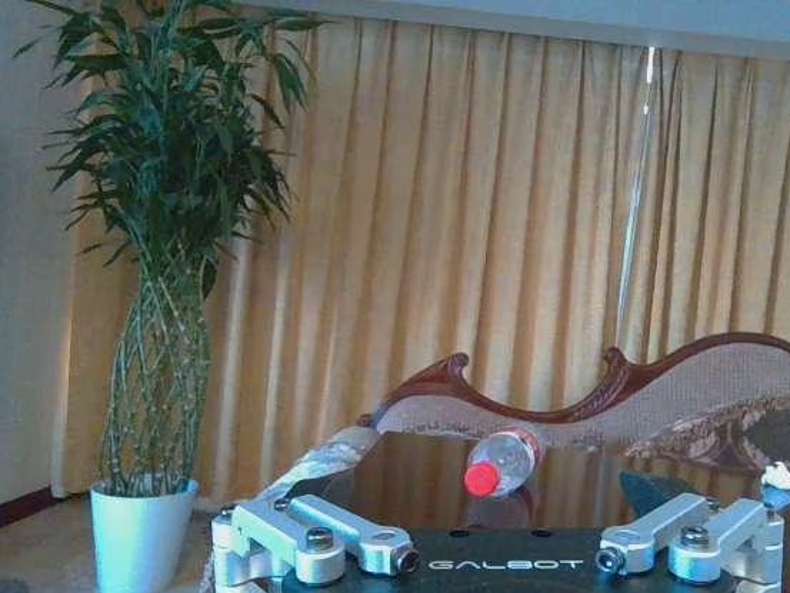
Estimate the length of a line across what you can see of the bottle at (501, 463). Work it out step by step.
True size ≈ 6.4 cm
Endpoints: (488, 436), (514, 490)
Apparent size = √((514 − 488)² + (490 − 436)²) = 60 px
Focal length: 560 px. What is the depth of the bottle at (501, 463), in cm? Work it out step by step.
Distance from the camera = focal length × true size / apparent size = 560 × 6.4 / 60 = 59.7 cm
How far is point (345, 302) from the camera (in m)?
2.577
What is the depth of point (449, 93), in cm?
254.8
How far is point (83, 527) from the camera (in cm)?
227.9
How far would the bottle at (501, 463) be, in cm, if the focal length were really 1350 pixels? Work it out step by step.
Distance from the camera = focal length × true size / apparent size = 1350 × 6.4 / 60 = 144.0 cm
